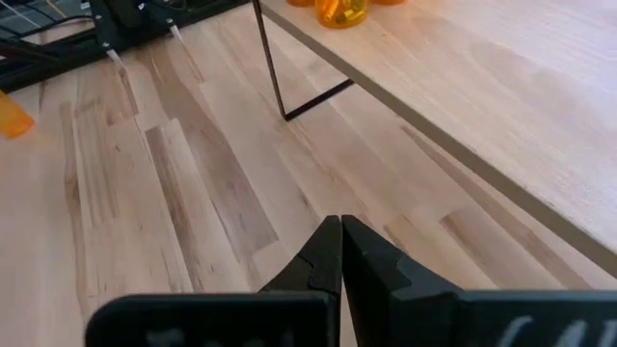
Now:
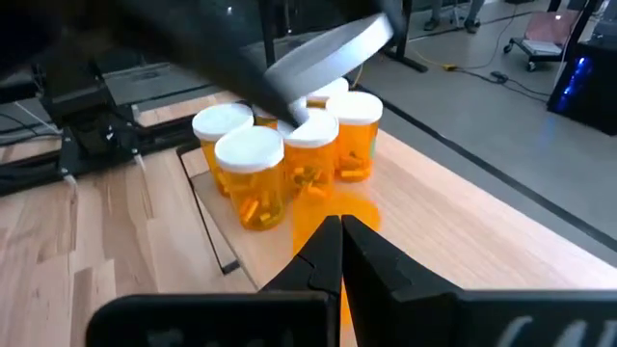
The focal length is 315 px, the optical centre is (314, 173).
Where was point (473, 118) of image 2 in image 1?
out of view
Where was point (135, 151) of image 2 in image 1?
[170, 21]
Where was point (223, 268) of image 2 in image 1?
[286, 114]
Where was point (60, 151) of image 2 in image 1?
[94, 29]
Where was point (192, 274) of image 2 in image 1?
[255, 123]
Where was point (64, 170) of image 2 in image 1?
[105, 44]
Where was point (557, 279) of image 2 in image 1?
out of view
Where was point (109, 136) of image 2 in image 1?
[141, 6]
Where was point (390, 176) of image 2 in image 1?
out of view
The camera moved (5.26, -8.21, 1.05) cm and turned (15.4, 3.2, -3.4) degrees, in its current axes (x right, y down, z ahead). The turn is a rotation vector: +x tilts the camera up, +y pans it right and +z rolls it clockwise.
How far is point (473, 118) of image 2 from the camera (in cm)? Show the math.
Match in image 1: out of view, so can't triangulate
Depth ≈ 222.0 cm
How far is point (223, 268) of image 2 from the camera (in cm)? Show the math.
Match in image 1: (286, 114)
Lens distortion: small
Corrected for the turn = (286, 114) rotated by (-15.4, -3.2, 3.4) degrees = (270, 197)
Shift in y = 197 - 268 = -71 px
Pixels from centre = 197 - 173 = 24 px
Depth = (focal length × move down - pixels from centre × move ahead) / shift = (315 × (-8.21) - 24 × 1.05) / (-71) = (-2586.15 - 25.2) / (-71) = -2611.35 / (-71) = 36.8 cm
